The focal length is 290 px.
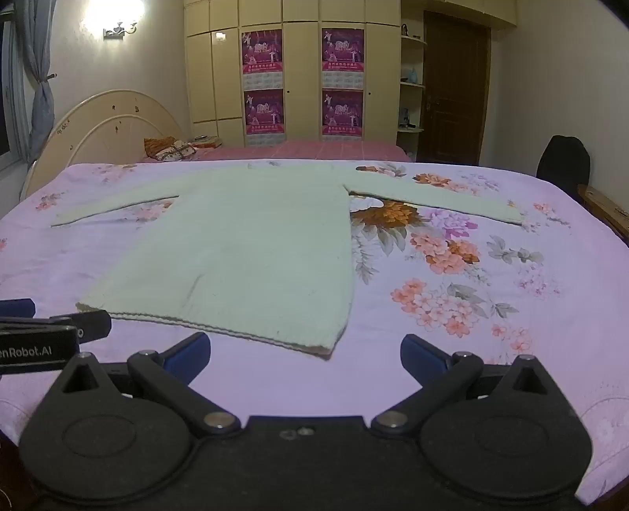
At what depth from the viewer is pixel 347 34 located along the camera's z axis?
206.1cm

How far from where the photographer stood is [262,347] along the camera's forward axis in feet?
1.08

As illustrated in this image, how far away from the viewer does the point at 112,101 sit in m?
1.39

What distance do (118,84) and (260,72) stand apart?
1392 millimetres

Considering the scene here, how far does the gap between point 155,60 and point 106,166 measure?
1688 mm

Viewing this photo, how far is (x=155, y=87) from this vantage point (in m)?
1.89

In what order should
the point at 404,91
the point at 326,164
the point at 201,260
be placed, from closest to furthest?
the point at 201,260 → the point at 326,164 → the point at 404,91

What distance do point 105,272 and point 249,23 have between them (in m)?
2.84

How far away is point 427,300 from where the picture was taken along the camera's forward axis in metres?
0.39

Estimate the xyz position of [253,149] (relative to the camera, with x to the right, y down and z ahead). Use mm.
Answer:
(-462, -995, 2214)

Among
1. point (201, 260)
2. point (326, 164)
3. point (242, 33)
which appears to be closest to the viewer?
point (201, 260)

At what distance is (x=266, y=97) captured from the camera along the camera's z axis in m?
2.49

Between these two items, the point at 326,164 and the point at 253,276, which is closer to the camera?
the point at 253,276

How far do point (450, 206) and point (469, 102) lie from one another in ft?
10.86

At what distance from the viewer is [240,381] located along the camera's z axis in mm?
291

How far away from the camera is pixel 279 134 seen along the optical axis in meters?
2.72

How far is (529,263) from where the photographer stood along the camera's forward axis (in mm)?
437

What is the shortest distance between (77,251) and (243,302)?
44.7 cm

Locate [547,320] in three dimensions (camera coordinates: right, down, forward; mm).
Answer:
(355, 74, 329)

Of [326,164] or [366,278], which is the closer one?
[366,278]

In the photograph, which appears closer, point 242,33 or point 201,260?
point 201,260

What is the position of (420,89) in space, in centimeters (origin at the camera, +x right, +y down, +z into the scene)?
(124.8, -207.5, 270.2)

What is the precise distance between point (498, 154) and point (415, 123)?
43.85 inches
